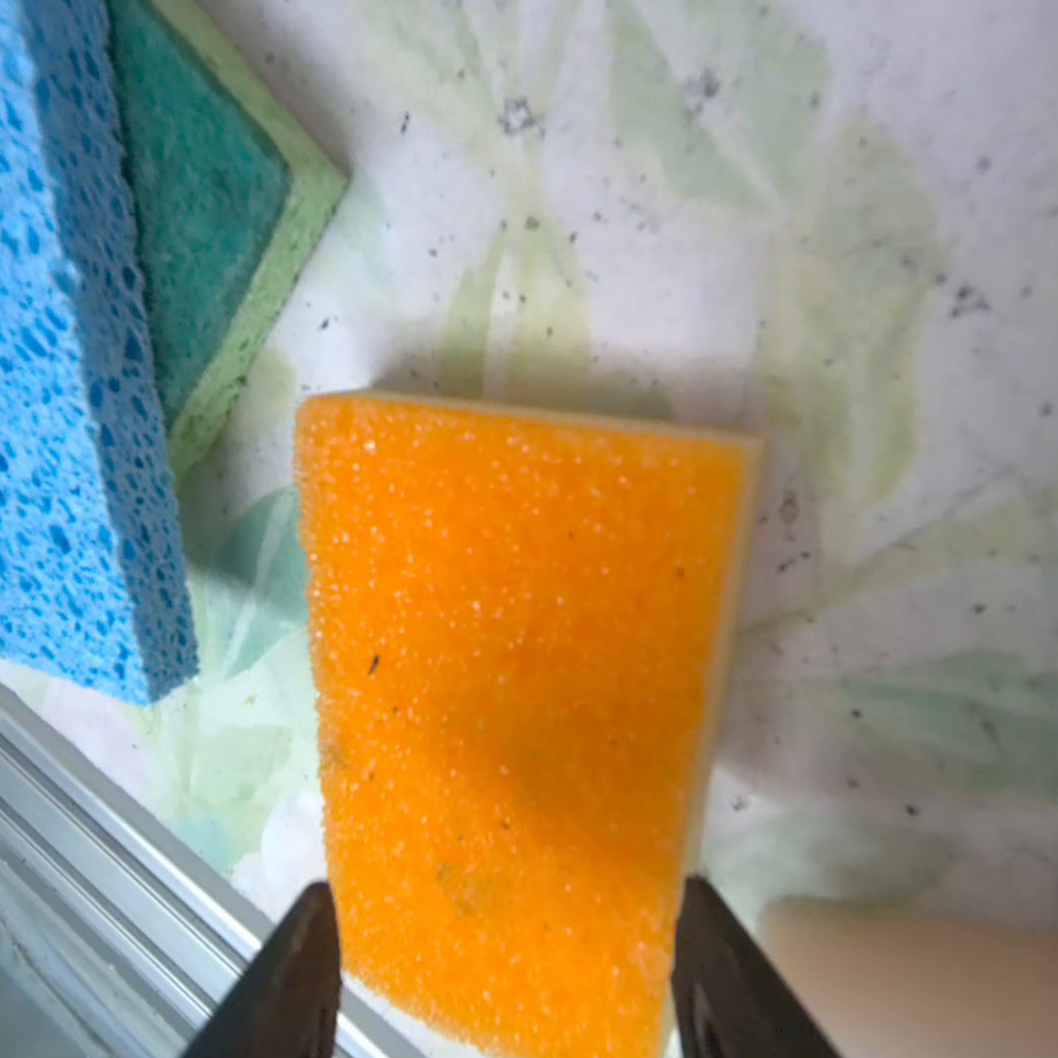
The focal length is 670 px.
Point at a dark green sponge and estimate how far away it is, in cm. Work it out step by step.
Position in the image: (197, 188)
Opposite edges: (131, 186), (329, 159)
Apparent size = √((329 − 131)² + (186 − 159)²) = 200 px
Actual size ≈ 3.2 cm
Depth = focal length × actual size / apparent size = 670 × 3.2 / 200 = 10.7 cm
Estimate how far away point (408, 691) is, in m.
0.11
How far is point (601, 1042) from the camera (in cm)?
11.8
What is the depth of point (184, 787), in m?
0.18
